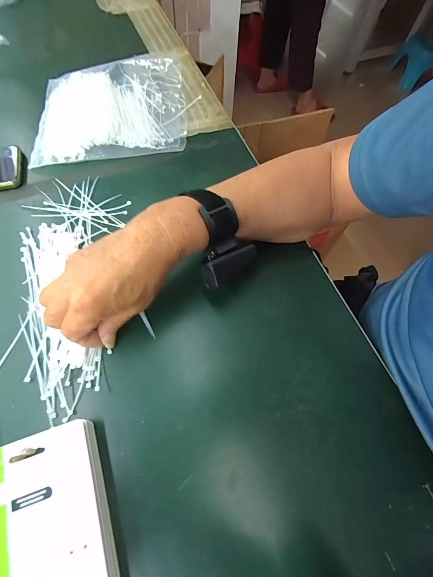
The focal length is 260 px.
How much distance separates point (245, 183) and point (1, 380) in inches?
12.81

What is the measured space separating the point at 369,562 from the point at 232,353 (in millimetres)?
213

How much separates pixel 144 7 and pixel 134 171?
0.46 metres

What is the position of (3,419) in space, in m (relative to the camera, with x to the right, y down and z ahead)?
(-0.210, 0.130, 0.248)

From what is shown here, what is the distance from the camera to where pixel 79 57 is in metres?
0.55

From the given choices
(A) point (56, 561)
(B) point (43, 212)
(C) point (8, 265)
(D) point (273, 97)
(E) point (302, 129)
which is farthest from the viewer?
(D) point (273, 97)

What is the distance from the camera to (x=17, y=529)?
0.642 ft

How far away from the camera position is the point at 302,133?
3.049ft

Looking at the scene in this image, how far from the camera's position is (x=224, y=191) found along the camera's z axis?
0.27m

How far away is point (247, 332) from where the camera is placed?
0.970 ft

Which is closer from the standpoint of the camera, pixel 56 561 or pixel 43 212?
pixel 56 561

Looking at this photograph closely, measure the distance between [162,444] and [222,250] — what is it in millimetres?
202

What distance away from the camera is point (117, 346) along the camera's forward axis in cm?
28.4

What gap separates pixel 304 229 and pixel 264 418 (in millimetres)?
222

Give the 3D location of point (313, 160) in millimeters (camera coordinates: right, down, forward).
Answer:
(106, -139, 304)

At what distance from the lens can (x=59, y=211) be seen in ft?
1.17

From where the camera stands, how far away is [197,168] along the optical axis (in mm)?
411

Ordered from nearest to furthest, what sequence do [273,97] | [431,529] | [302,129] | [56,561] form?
[56,561] < [431,529] < [302,129] < [273,97]

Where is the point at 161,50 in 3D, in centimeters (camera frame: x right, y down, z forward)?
(-10.8, -46.0, 55.3)

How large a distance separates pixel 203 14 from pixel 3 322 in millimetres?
1428

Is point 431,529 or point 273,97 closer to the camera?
point 431,529

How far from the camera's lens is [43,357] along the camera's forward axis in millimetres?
276

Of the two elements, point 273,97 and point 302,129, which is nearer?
point 302,129
